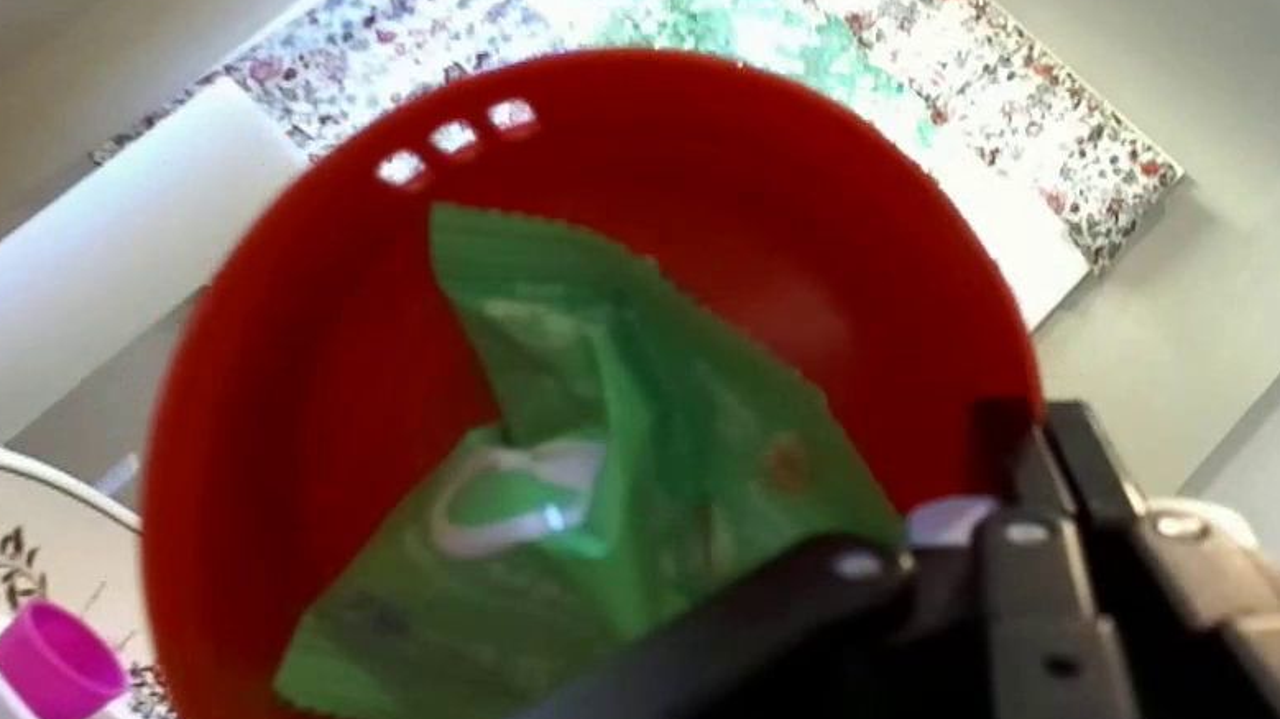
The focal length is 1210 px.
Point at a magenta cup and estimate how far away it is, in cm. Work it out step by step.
Pixel: (53, 659)
Endpoints: (12, 621), (99, 708)
Size in pixels = √((99 - 12)² + (708 - 621)²) = 123 px
Real size ≈ 5.3 cm
Distance from the camera = focal length × real size / size in pixels = 1210 × 5.3 / 123 = 52.1 cm
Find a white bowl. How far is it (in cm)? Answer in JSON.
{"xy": [2, 535], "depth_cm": 58.8}
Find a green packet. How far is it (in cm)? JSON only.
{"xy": [528, 604], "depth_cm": 15.9}
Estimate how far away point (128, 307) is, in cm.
78.8
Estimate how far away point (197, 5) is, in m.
2.142
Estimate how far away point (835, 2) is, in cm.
224.7
